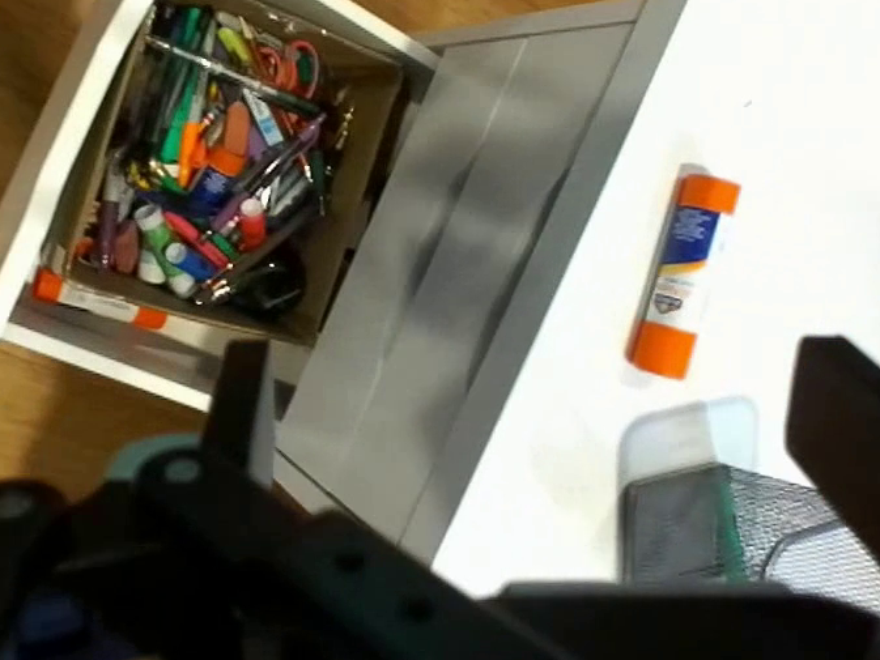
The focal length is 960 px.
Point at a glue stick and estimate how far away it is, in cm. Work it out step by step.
Pixel: (684, 276)
Opposite edges: (653, 374), (710, 175)
Size in pixels = sqrt((710 - 653)^2 + (374 - 175)^2) = 207 px
Real size ≈ 10.9 cm
Depth = focal length * real size / size in pixels = 960 * 10.9 / 207 = 50.6 cm
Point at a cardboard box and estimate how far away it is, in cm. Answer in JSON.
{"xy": [353, 187], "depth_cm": 79.2}
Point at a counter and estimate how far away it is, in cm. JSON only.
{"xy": [867, 174], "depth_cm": 57.3}
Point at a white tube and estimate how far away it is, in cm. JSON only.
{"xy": [102, 302], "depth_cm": 71.3}
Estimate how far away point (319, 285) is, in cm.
79.2
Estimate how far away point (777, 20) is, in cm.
52.7
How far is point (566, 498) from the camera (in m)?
0.515
